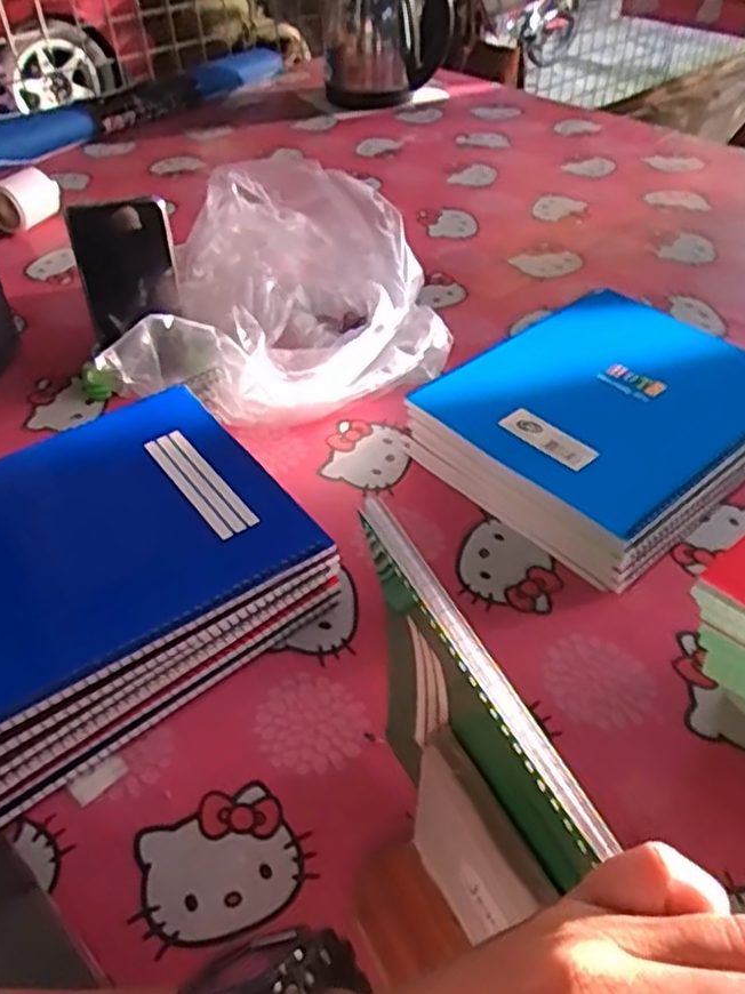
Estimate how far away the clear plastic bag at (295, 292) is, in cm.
73.1
